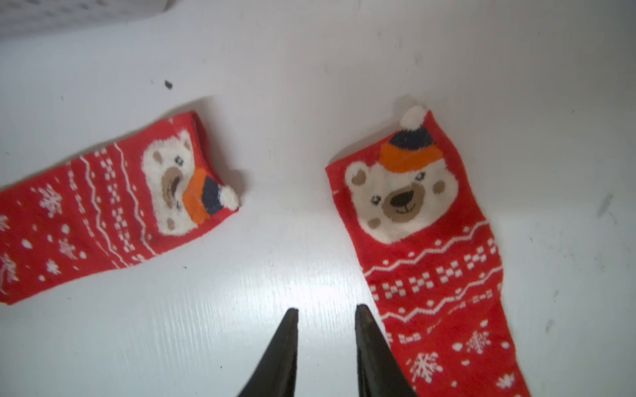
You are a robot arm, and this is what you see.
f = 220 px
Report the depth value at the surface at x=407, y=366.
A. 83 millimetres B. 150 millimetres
B

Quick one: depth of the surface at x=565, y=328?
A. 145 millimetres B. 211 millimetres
A

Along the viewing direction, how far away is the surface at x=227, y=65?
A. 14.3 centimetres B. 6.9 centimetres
A

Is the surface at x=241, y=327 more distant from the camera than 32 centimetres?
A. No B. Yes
A

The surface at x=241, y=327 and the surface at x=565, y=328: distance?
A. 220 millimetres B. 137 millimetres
A

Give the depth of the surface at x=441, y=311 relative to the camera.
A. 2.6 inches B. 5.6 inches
B

